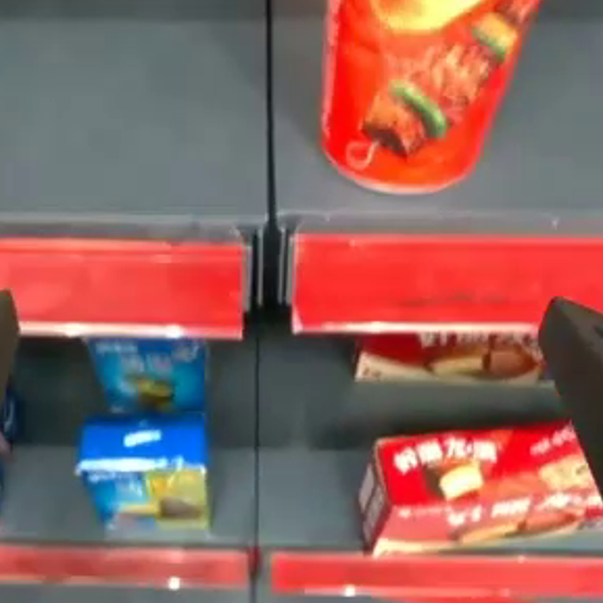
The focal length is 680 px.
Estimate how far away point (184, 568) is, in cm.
63.2
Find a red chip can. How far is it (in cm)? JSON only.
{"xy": [426, 17], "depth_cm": 21.5}
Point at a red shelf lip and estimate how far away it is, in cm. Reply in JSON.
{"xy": [101, 286], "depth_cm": 27.6}
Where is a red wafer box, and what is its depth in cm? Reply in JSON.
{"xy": [462, 487], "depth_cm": 53.2}
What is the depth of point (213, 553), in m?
0.618
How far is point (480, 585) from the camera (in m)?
0.610
